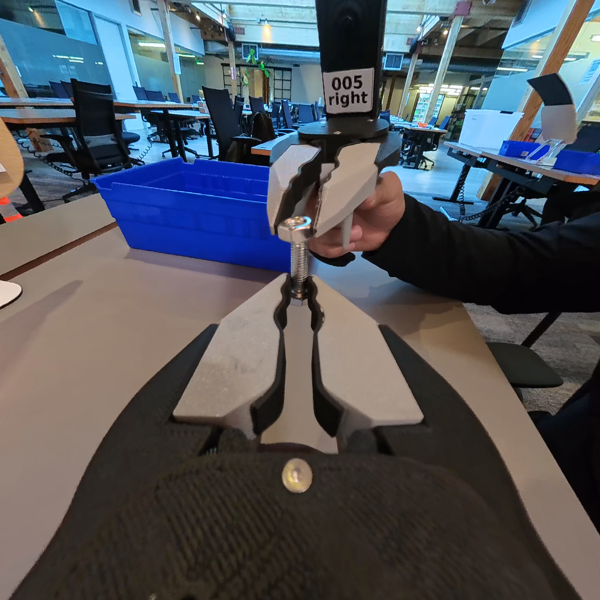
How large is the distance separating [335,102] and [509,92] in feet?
20.631

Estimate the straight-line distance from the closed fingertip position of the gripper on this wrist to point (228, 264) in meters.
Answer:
0.258

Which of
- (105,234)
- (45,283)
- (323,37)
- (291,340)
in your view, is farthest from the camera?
(105,234)

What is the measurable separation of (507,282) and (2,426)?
1.632ft

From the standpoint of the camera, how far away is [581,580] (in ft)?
0.457

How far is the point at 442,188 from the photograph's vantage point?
4080 millimetres

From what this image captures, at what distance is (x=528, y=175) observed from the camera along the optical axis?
1.834m

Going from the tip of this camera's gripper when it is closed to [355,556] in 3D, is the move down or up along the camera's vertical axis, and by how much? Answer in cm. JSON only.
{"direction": "down", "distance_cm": 5.6}

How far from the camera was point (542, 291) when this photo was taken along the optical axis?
1.001 ft

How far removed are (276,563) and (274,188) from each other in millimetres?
151

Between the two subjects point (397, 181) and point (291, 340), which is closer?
point (397, 181)

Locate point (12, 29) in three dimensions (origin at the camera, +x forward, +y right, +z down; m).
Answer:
(3.961, -4.527, -4.256)

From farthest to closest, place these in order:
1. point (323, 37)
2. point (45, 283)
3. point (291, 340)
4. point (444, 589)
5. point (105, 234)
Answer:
point (105, 234)
point (45, 283)
point (291, 340)
point (323, 37)
point (444, 589)

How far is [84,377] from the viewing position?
0.709 feet

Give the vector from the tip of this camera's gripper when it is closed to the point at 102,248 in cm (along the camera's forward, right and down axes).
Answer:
(24.0, -30.7, -6.6)

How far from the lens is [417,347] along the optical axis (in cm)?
27.3

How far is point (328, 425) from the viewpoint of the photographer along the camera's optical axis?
2.94 inches

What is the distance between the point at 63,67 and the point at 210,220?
7.277m

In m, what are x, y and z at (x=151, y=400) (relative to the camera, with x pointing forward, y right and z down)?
(0.068, -0.040, 0.027)

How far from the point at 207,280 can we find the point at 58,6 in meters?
7.948

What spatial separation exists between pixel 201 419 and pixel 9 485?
197mm

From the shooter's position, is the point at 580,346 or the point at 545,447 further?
the point at 580,346

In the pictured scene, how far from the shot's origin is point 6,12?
4032 millimetres

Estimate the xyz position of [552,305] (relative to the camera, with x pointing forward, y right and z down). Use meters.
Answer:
(0.314, 0.316, 0.007)

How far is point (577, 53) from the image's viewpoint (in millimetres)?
3545

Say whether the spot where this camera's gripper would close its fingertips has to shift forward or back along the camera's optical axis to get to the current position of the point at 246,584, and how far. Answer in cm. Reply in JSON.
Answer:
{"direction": "back", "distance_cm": 11.5}

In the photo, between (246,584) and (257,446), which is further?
(257,446)
